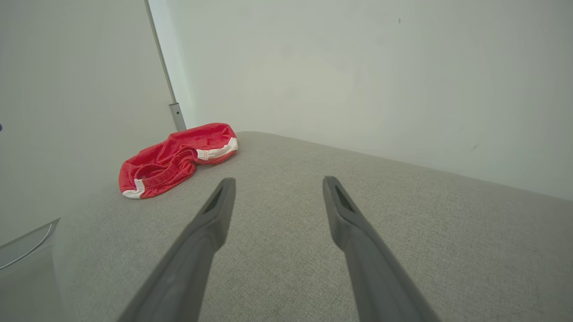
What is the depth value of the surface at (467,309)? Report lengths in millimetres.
Roughly 164 millimetres.
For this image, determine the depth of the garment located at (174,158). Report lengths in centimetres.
Roughly 42.6 centimetres.
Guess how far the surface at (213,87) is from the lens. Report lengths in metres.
Roughly 0.942 metres.
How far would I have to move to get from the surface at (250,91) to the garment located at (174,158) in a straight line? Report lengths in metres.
Roughly 0.481 metres.
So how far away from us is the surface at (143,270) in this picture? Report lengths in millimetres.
Roughly 247 millimetres.
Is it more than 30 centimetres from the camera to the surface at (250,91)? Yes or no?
Yes.
